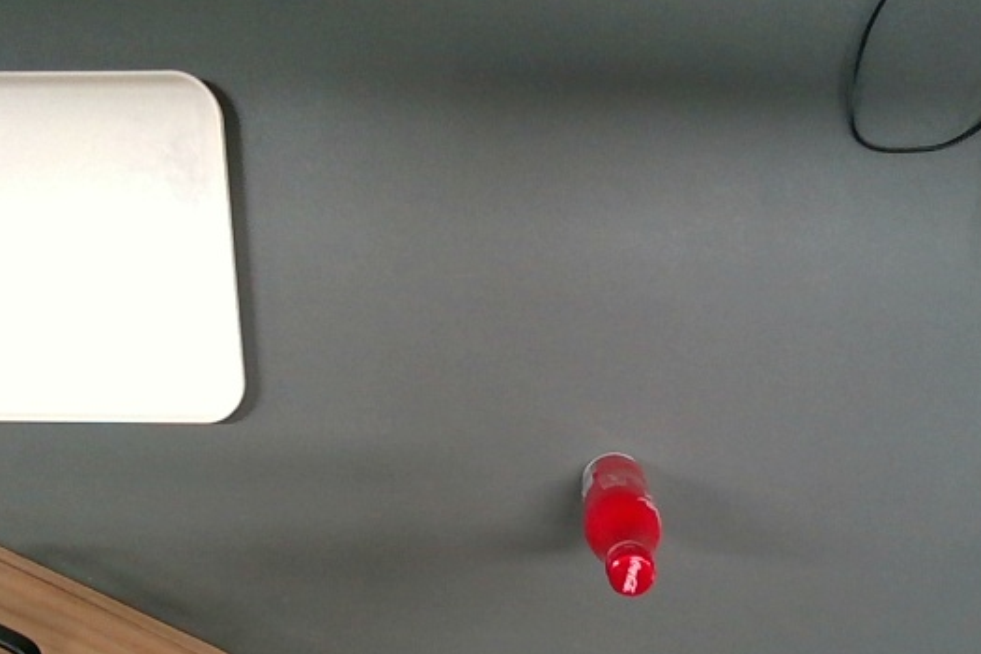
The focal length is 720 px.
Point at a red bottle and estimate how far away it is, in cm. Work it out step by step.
Pixel: (623, 526)
Endpoints: (586, 537), (659, 513)
Apparent size = √((659 − 586)² + (537 − 513)²) = 77 px
Real size ≈ 5.1 cm
Depth = focal length × real size / apparent size = 720 × 5.1 / 77 = 47.7 cm
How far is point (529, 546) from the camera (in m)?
0.615
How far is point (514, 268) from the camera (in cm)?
56.5
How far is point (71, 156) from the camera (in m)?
0.557
